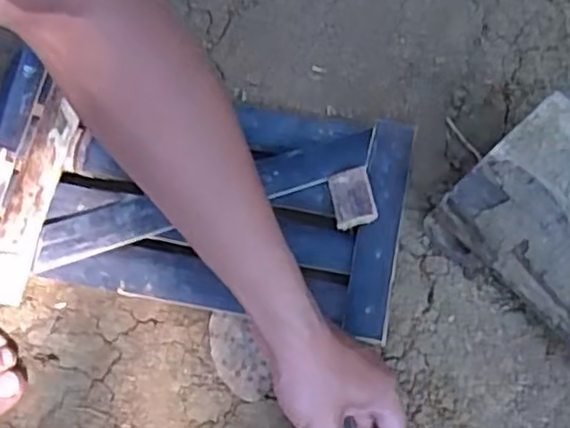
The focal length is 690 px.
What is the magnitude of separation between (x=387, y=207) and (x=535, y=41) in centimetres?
24.2

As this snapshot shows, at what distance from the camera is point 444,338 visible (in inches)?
21.66

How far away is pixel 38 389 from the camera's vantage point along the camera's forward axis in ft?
1.750

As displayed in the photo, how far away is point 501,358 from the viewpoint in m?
0.547

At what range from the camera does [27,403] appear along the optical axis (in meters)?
0.531

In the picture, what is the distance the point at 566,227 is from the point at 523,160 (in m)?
0.056

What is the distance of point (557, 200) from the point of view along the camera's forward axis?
471 millimetres

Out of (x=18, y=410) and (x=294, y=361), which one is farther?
(x=18, y=410)

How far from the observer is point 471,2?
672mm

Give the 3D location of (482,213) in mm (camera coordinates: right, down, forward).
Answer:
(146, 0, 503)

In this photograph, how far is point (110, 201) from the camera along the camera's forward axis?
0.570m

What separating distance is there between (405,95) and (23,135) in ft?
1.115

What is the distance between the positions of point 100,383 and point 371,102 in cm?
34.1

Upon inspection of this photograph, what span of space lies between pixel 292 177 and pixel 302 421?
0.206m

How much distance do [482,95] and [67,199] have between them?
38.2 cm

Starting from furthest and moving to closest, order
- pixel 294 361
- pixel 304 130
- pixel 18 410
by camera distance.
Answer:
pixel 304 130 > pixel 18 410 > pixel 294 361

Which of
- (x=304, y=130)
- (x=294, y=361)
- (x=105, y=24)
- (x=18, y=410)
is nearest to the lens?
(x=105, y=24)

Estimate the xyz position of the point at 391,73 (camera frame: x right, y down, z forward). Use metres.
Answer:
(0.101, -0.133, 0.652)

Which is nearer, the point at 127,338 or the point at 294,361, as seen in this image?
the point at 294,361

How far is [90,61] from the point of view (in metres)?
0.324

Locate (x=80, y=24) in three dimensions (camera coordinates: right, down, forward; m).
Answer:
(-0.090, -0.084, 0.309)

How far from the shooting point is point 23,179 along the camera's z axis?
57.2 cm

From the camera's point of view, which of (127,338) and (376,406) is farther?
(127,338)
